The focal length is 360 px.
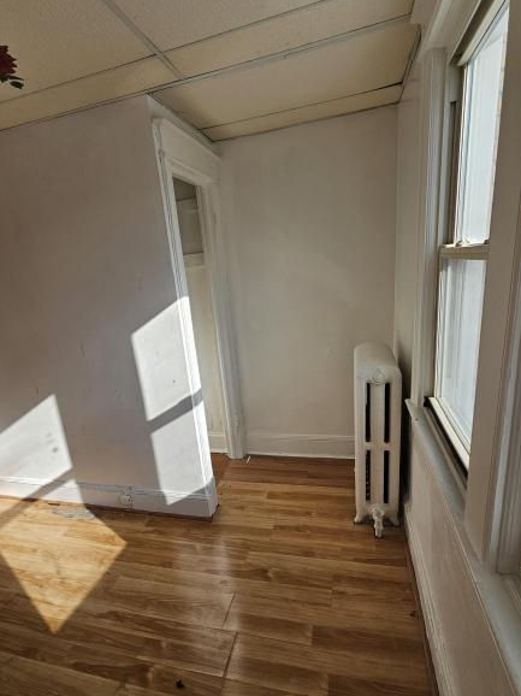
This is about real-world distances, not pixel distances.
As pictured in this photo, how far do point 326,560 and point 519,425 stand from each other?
4.92 feet

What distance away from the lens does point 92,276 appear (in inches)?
81.3

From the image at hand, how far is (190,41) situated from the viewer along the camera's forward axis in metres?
1.49

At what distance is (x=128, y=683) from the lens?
4.24 feet

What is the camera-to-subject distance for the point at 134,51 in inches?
58.5

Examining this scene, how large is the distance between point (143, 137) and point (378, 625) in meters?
2.57

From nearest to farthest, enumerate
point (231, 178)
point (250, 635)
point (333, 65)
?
point (250, 635) → point (333, 65) → point (231, 178)

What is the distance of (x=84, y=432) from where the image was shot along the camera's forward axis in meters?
2.33

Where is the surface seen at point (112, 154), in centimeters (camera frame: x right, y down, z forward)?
(-79, -100, 191)

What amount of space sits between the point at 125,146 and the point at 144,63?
405mm

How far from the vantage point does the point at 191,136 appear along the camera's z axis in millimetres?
2276

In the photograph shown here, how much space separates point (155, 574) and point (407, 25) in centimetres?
278

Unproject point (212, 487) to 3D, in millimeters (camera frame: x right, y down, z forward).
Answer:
(-332, 943, 2297)

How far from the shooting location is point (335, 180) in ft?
8.33

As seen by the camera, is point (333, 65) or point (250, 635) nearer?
point (250, 635)

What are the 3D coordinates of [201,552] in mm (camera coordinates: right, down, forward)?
(-355, 1213, 1984)

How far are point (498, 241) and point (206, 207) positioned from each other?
2.14 metres

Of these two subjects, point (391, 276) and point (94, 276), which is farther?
point (391, 276)

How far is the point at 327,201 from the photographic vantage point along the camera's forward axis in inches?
101

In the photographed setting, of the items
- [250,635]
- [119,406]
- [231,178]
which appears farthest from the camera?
[231,178]

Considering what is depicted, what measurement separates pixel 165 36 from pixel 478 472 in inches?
71.5

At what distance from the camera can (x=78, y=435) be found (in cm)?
234
